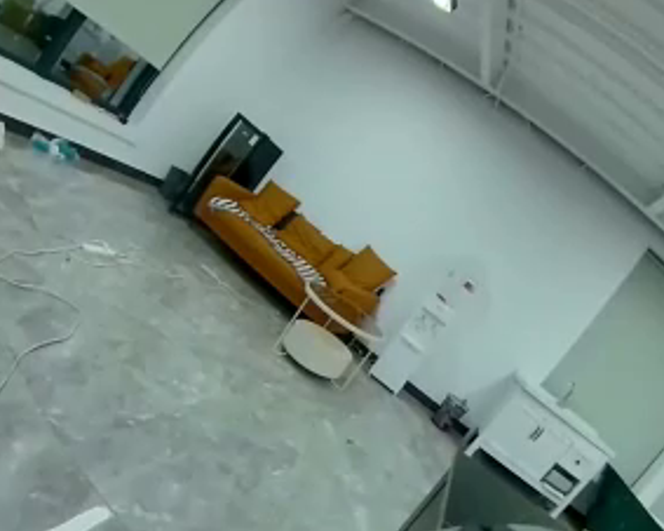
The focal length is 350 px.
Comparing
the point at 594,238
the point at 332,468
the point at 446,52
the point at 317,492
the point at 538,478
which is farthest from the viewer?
the point at 446,52

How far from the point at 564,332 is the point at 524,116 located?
2.084 meters

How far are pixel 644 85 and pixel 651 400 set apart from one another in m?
2.829

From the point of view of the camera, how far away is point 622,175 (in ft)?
8.237

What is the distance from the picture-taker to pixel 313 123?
3942 mm

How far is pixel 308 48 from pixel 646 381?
5117 mm

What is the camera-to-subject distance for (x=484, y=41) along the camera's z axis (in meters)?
2.654

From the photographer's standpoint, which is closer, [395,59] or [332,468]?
[332,468]

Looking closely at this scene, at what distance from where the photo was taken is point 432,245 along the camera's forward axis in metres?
3.244

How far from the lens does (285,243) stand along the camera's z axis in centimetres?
344.9

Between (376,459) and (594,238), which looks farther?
(594,238)

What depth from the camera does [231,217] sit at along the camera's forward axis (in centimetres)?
335.9

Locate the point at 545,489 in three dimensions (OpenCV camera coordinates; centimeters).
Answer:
(157.3, 176.2, 205.5)

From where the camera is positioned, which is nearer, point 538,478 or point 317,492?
point 317,492

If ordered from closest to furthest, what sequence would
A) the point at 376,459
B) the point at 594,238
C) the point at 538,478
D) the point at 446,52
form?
the point at 376,459
the point at 538,478
the point at 594,238
the point at 446,52

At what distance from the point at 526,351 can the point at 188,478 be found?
277.0cm

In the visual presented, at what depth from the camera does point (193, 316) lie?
2.153m

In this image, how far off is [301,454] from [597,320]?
277.8 centimetres

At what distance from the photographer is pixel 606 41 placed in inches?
70.66

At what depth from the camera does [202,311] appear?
227.4cm

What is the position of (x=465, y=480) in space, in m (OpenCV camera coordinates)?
(0.160, 0.284, 0.390)

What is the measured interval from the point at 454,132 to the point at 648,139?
1.784 m

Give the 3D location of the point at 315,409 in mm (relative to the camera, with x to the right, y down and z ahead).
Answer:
(-126, 787, 1948)
